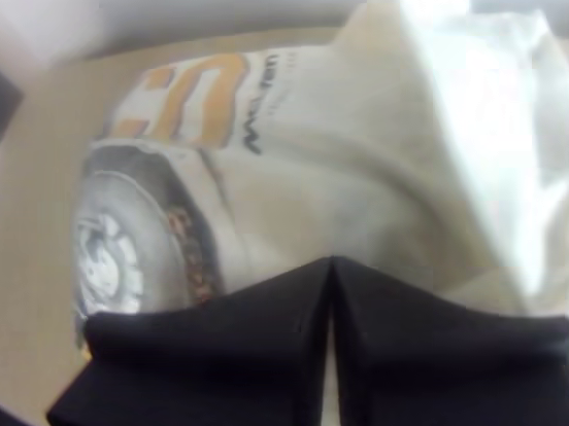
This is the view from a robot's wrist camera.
If I'm looking through this camera, how far away is pixel (207, 9)? 442 millimetres
need distance pixel (179, 144) to pixel (224, 85) 49 millimetres
Of pixel (179, 144) and pixel (185, 45), which one is farther from the camera? Pixel (185, 45)
i need the depth for pixel (523, 3) 257 millimetres
distance camera pixel (224, 85) 188 millimetres
